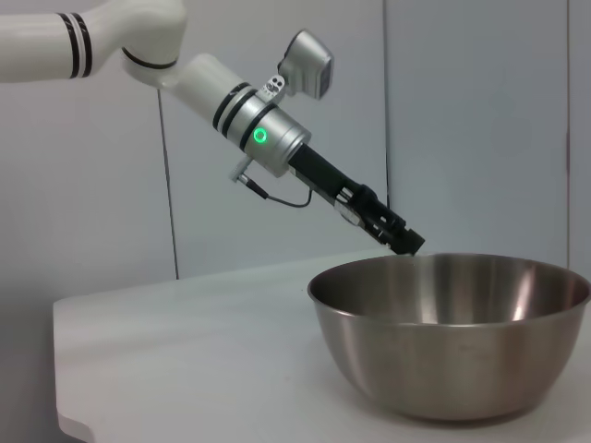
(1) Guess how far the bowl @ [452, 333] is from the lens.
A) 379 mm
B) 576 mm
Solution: A)
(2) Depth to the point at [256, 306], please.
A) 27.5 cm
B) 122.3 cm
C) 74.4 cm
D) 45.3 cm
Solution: C)
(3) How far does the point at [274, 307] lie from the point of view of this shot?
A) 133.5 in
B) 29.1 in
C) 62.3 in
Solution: B)
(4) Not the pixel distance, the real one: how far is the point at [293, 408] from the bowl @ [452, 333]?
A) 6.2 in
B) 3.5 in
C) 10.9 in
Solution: A)
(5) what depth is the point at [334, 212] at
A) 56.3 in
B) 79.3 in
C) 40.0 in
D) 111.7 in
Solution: C)
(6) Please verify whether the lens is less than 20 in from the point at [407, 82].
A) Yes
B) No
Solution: B)
